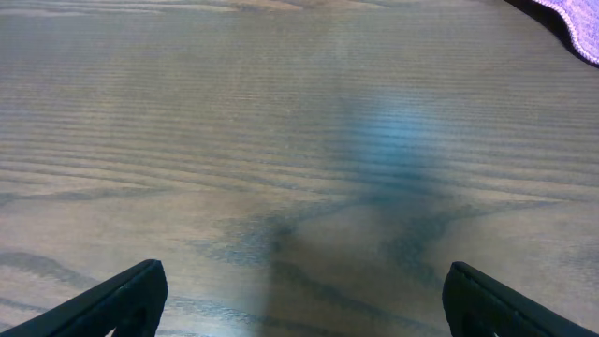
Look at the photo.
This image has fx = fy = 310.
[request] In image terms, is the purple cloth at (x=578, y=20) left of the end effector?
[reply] no
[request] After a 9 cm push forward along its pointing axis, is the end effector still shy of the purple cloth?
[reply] yes
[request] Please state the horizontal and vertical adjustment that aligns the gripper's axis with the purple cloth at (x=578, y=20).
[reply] right: 21.9 cm, up: 7.3 cm
